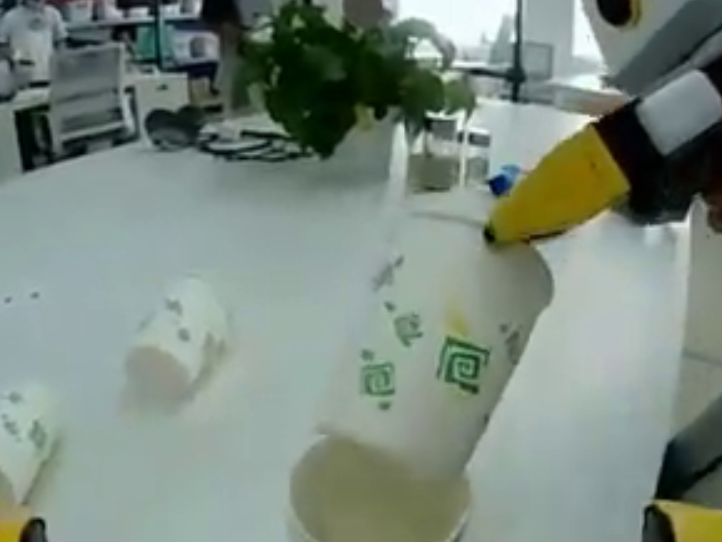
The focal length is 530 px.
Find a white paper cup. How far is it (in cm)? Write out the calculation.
Location: (433, 355)
Opposite edges: (388, 453), (483, 241)
Span in the image = sqrt((483 - 388)^2 + (453 - 241)^2) = 232 px
Actual span ≈ 7.6 cm
Distance = focal length * actual span / span in the image = 530 * 7.6 / 232 = 17.4 cm
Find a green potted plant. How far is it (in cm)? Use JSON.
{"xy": [326, 81], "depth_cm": 74.1}
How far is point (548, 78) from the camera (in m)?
4.26
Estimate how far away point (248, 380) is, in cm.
40.8
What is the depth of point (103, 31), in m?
4.68
